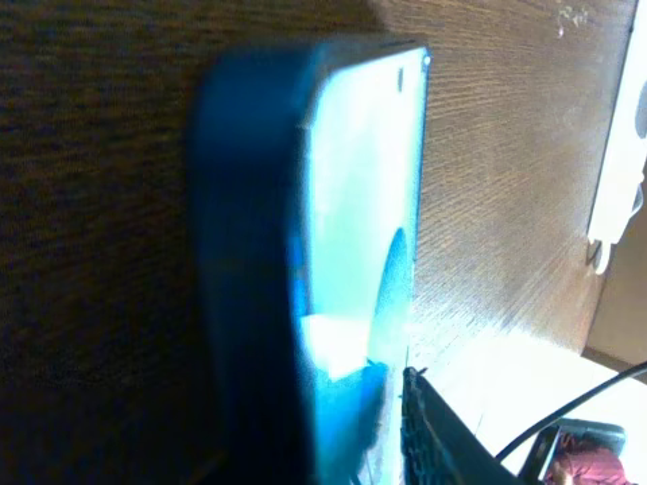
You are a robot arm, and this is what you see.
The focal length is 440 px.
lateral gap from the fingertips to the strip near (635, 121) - right: 21cm
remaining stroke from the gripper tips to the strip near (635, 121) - 26cm
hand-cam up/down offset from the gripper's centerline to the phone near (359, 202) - up: 5cm
